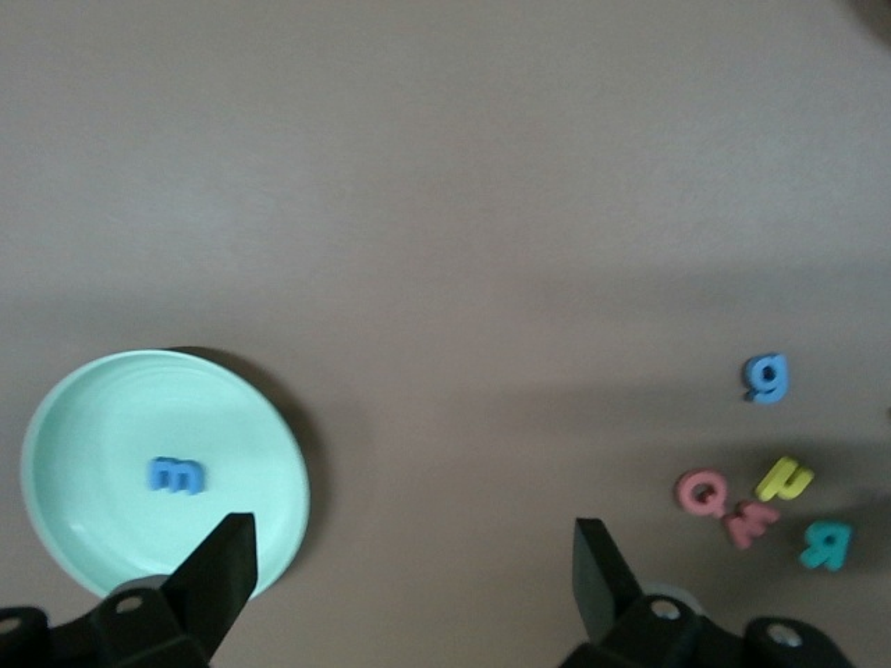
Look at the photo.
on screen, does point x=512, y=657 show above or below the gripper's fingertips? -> below
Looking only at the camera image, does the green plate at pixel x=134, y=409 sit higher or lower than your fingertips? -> higher
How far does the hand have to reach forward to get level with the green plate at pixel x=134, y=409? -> roughly 222 mm
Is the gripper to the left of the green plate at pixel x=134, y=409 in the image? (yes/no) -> no
